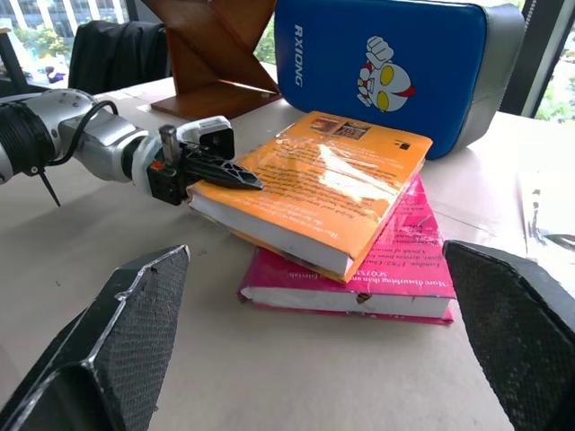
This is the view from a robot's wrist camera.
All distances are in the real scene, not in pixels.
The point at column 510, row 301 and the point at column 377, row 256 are 19.3 cm apart.
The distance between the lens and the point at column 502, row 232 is 32.8 cm.
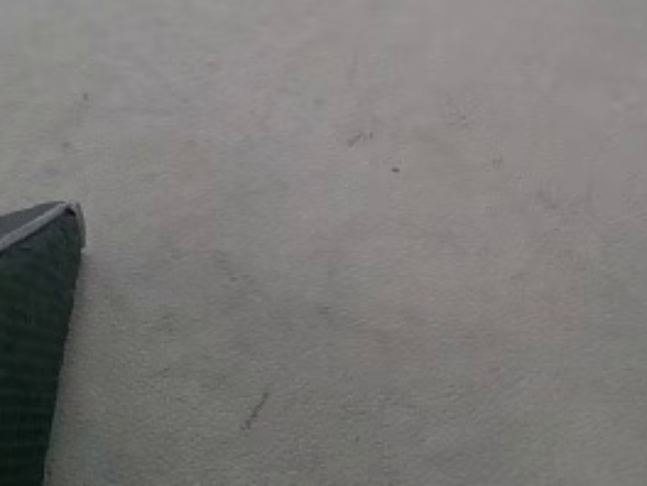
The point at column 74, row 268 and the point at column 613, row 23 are 8.3 cm apart.
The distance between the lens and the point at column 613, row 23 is 13.6 cm.
